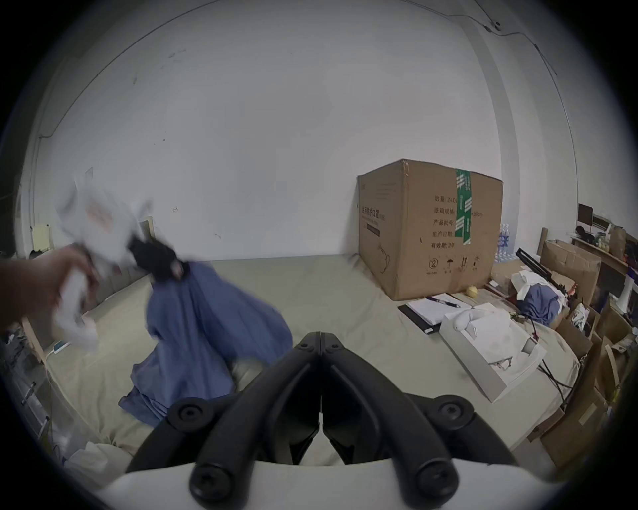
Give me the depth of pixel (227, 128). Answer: Around 938 mm.
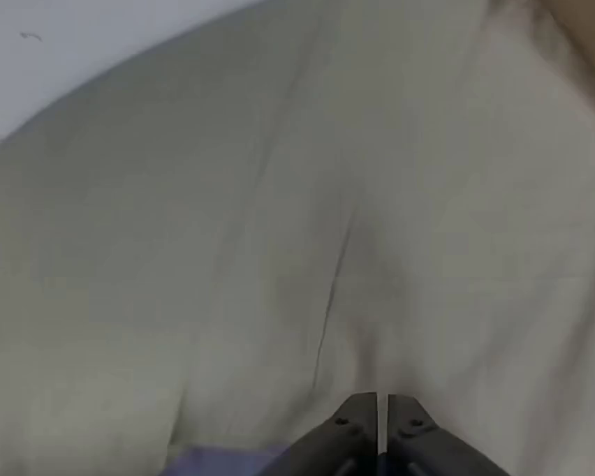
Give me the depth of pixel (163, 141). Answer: Around 483 mm.
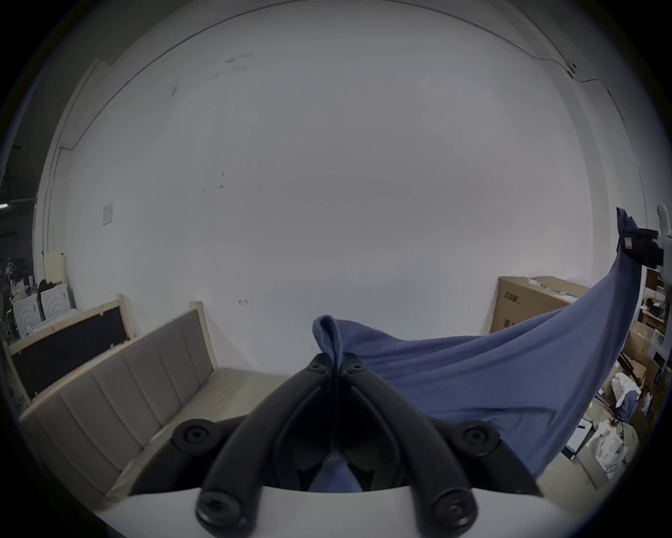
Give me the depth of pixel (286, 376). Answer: Around 896 mm.
